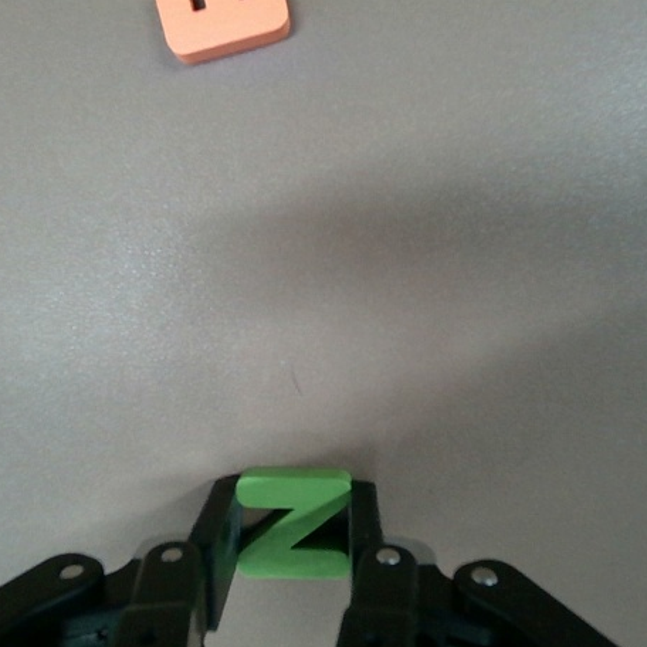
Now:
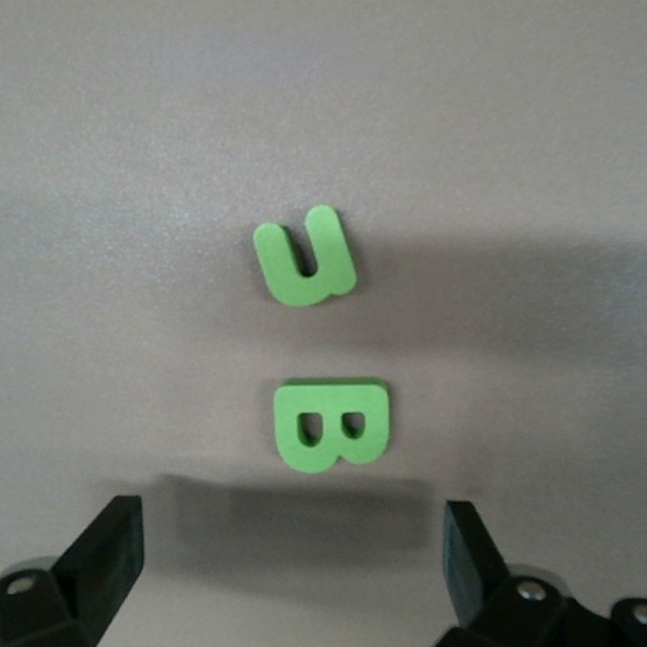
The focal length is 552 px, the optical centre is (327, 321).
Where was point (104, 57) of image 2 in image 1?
out of view
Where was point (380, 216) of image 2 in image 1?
out of view
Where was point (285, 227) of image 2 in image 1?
out of view
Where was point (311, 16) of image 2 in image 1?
out of view
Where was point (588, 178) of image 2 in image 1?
[3, 58]
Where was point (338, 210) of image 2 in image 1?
out of view
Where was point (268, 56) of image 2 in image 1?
out of view
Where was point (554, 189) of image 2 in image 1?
out of view
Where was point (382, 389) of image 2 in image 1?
out of view
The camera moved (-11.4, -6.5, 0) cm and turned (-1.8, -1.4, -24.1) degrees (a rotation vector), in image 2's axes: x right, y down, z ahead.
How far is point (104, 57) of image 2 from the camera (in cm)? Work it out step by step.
In image 1: out of view, so can't triangulate
Depth ≈ 15.0 cm
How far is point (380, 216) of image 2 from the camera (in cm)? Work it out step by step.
In image 1: out of view, so can't triangulate
Depth ≈ 14.9 cm
